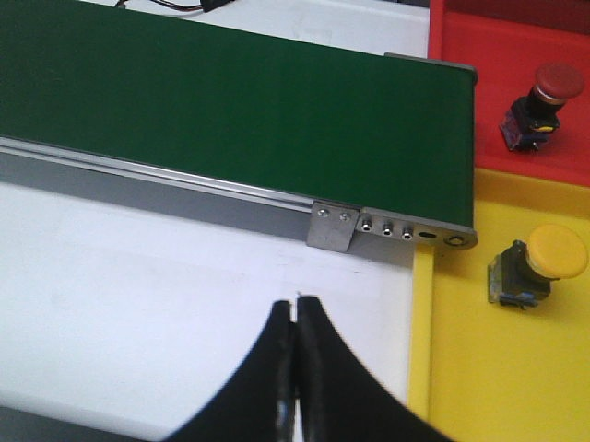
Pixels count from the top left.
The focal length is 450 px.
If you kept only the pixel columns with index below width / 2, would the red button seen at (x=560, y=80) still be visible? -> No
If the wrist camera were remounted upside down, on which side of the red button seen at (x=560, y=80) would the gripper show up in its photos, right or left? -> Right
